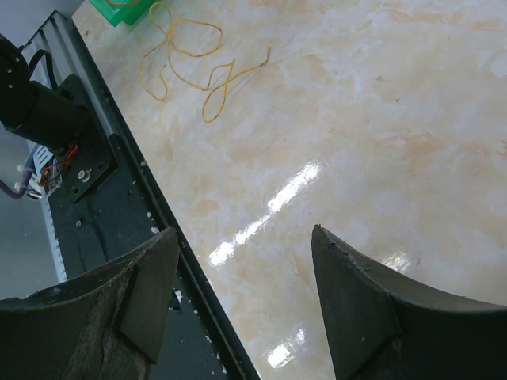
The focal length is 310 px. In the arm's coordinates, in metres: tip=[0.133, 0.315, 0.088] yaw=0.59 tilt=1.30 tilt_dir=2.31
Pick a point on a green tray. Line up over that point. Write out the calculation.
Green tray: at (115, 15)
Where the gripper would land: (298, 260)
Error right in the picture: about -0.199 m
Error up in the picture: about 0.298 m
Picture right, in the arm's axes = (cos(yaw), sin(yaw)) = (cos(0.59), sin(0.59)) = (0.831, 0.556)
Picture up, in the arm's axes = (-sin(yaw), cos(yaw)) = (-0.556, 0.831)
Move = error right * picture right + error up * picture up = -0.199 * (0.831, 0.556) + 0.298 * (-0.556, 0.831) = (-0.331, 0.137) m
New position = tip + move = (0.133, 0.315) + (-0.331, 0.137) = (-0.198, 0.452) m
Length of the move = sqrt((-0.331)^2 + 0.137^2) = 0.358 m
Lined up before the move (within 0.02 m)? 0.358 >= 0.02, so no
